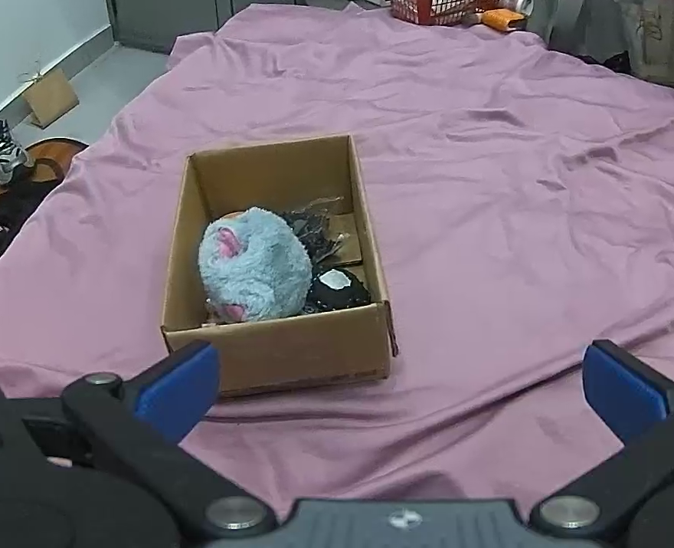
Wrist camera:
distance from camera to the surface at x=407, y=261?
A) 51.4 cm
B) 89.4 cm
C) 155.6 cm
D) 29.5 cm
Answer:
A
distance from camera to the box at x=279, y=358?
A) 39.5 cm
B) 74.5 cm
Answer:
A
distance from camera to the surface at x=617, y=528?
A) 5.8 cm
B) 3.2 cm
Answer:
A
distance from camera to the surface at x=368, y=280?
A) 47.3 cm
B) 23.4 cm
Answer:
A
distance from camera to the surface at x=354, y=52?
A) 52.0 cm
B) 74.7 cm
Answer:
B
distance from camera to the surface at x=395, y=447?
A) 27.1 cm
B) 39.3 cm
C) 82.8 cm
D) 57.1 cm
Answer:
B
